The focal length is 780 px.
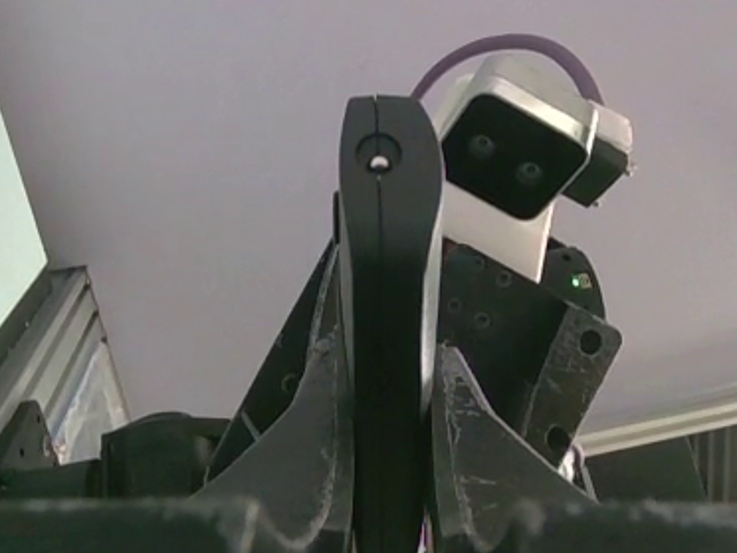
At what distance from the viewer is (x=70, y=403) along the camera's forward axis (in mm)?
642

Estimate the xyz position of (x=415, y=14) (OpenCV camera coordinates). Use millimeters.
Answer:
(42, -237, 688)

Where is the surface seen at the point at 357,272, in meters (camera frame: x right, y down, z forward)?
(-0.001, -0.001, 0.091)

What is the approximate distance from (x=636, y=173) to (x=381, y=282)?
2.452 feet

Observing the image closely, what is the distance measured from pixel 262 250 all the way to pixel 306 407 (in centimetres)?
66.8

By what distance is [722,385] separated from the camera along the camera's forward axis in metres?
0.904

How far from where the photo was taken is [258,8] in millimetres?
672

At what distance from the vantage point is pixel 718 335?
2.869ft

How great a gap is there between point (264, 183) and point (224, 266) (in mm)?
94

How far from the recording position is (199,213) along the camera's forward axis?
74.4 centimetres

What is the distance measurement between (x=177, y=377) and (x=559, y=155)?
643 millimetres

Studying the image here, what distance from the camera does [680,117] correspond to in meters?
0.758

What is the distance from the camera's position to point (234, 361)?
81.4 centimetres

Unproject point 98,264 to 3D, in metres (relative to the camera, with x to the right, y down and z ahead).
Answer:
(-0.258, -0.012, 0.753)

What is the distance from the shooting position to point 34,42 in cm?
66.3

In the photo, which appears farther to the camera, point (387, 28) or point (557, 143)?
point (387, 28)

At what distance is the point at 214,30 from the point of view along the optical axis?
67.6 centimetres

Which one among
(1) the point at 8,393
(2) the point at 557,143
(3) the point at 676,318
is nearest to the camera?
(2) the point at 557,143

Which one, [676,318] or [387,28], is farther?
[676,318]

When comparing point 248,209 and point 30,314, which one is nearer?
point 30,314

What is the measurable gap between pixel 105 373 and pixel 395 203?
71.8cm

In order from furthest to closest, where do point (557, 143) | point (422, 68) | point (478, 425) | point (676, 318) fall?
point (676, 318)
point (422, 68)
point (557, 143)
point (478, 425)

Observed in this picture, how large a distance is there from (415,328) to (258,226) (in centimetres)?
67.4
